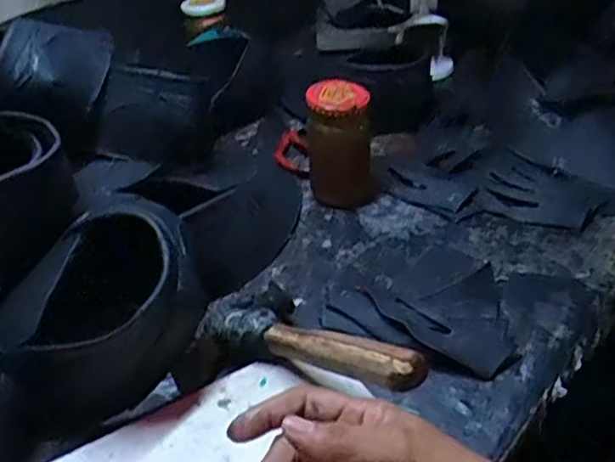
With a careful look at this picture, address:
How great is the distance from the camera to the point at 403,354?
0.372 meters

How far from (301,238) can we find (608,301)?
268mm

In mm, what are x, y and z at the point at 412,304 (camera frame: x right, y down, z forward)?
(81, 57, 506)

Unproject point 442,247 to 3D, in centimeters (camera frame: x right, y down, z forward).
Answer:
(12.3, 1.5, 59.5)

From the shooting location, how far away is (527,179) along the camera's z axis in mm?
650

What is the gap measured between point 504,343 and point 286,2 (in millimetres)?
823

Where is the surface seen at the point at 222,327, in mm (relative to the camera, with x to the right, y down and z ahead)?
(-63, 71, 481)

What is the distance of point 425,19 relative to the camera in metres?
0.809

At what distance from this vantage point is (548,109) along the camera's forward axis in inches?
26.97

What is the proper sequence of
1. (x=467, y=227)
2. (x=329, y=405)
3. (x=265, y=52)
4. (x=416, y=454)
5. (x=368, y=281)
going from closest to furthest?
(x=416, y=454) → (x=329, y=405) → (x=368, y=281) → (x=467, y=227) → (x=265, y=52)

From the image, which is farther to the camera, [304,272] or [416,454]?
[304,272]

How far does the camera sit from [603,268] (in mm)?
551

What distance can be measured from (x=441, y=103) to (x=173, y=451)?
1.735ft

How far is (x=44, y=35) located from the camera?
54.3cm

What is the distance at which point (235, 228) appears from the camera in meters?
0.575

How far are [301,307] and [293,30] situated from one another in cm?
76.6

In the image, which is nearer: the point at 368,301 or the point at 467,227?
the point at 368,301

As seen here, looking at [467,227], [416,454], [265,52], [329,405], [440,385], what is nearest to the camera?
[416,454]

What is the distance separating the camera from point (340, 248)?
60.3 cm

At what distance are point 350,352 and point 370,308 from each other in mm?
109

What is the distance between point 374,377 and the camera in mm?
376

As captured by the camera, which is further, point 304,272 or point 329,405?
point 304,272

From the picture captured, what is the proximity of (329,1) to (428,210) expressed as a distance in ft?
1.733
